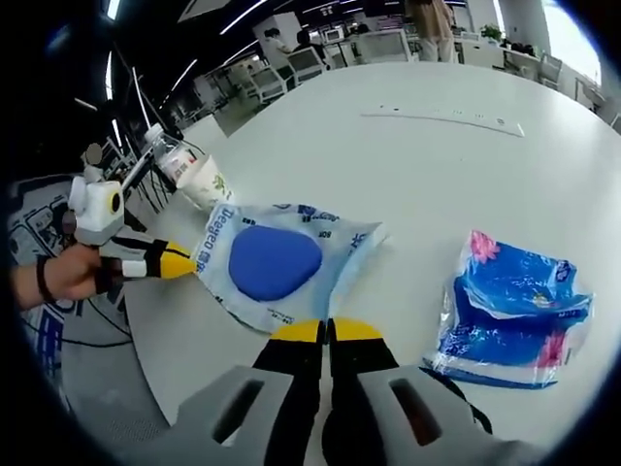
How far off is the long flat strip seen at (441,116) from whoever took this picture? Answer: Approximately 25.8 cm.
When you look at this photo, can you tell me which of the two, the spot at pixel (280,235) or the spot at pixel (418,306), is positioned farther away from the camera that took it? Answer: The spot at pixel (280,235) is deeper.
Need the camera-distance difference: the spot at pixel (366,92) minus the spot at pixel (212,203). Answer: The gap is 15.8 cm.
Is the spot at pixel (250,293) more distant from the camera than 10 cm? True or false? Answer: true
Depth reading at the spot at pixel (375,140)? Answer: The depth is 27.0 cm.
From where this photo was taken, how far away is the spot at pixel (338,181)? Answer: 24.1 cm or so.
